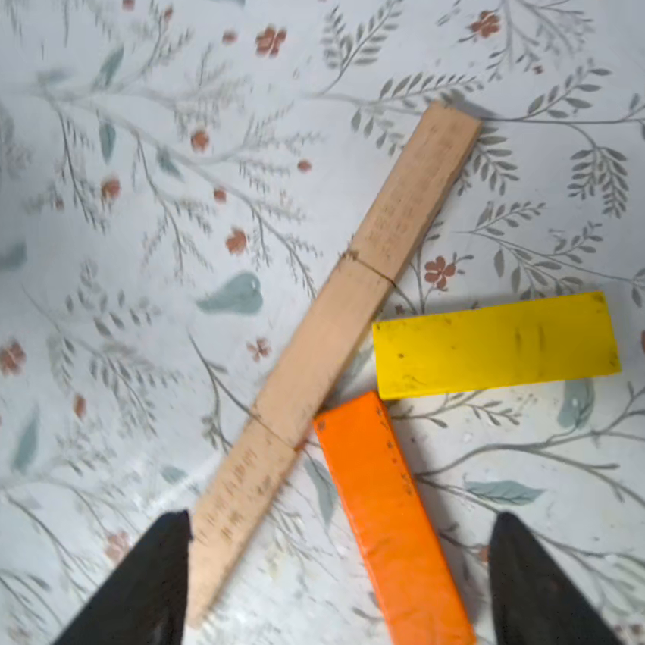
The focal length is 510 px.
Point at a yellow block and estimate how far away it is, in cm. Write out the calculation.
Pixel: (496, 344)
Opposite edges: (375, 361), (613, 332)
Size in the image = √((613 − 375)² + (361 − 332)²) = 240 px
Real size ≈ 9.1 cm
Depth = focal length × real size ÷ size in the image = 510 × 9.1 ÷ 240 = 19.3 cm
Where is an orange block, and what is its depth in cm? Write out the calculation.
Pixel: (390, 528)
Opposite edges: (358, 545), (428, 518)
Size in the image = √((428 − 358)² + (545 − 518)²) = 75 px
Real size ≈ 2.9 cm
Depth = focal length × real size ÷ size in the image = 510 × 2.9 ÷ 75 = 19.7 cm
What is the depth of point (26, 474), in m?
0.245
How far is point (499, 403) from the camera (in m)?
0.209
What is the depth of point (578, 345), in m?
0.192
